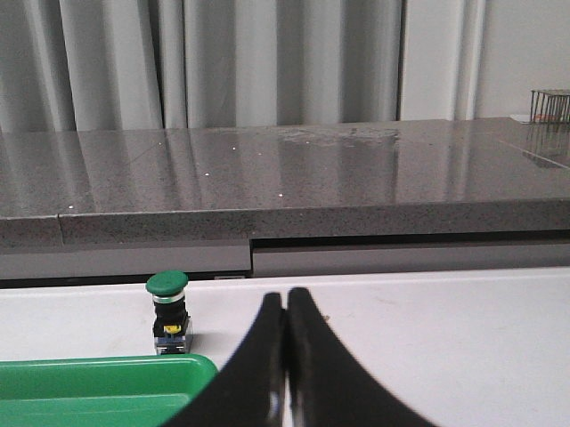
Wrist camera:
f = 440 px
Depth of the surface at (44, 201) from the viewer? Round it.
23 inches.
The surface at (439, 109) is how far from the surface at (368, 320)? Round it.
31 inches.
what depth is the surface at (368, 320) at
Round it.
19 inches.
